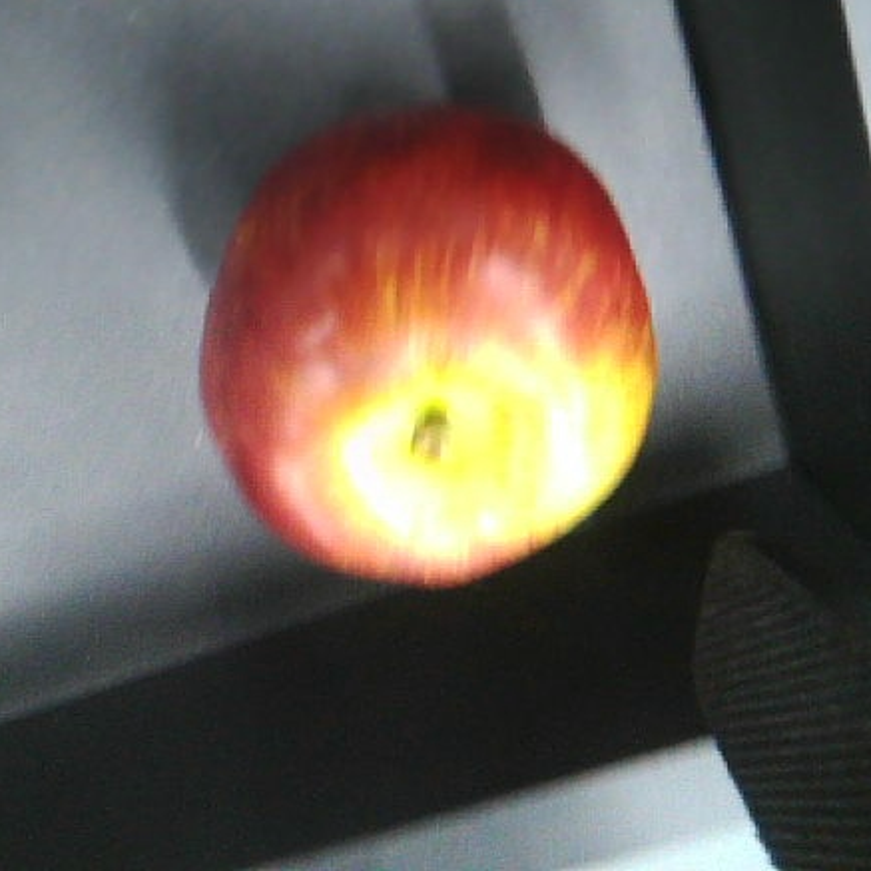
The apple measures 0.07 metres across.
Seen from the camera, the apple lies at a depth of 0.14 metres.
